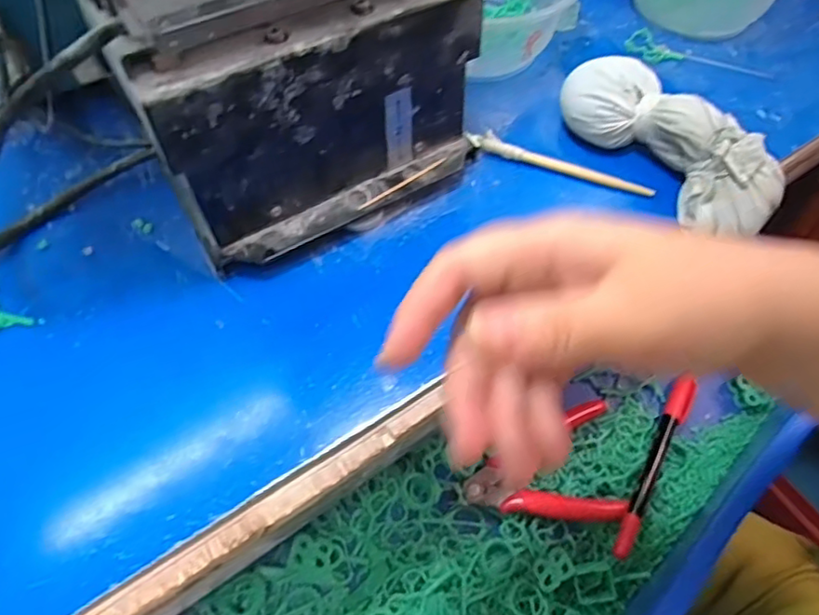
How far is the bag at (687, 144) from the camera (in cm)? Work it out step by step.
Opposite edges: (565, 79), (774, 213)
Physical size ~ 14.3 cm
Size in the image = sqrt((774 - 565)**2 + (213 - 79)**2) = 248 px
Focal length ~ 610 px
Depth = focal length * physical size / size in the image = 610 * 14.3 / 248 = 35.2 cm
